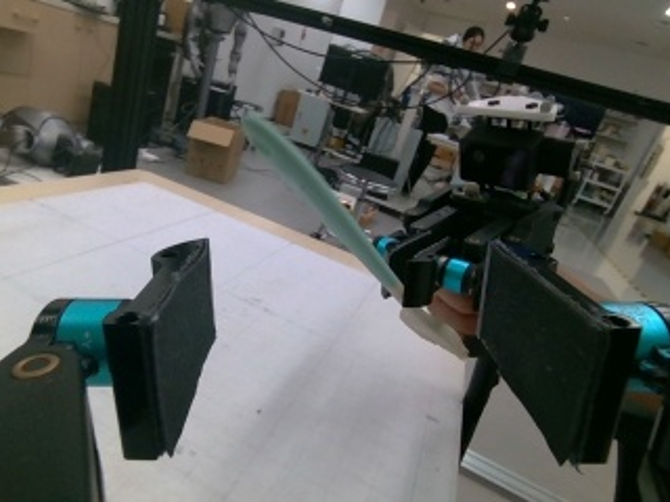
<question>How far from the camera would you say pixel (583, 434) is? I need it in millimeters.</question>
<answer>72 mm</answer>
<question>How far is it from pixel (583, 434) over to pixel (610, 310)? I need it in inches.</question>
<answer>0.8 in</answer>
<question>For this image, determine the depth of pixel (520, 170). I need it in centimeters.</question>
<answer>25.9 cm</answer>
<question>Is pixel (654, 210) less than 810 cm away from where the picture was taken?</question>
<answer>yes</answer>
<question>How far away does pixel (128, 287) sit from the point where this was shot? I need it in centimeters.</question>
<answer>39.4 cm</answer>
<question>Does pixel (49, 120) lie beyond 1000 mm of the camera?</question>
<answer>yes</answer>
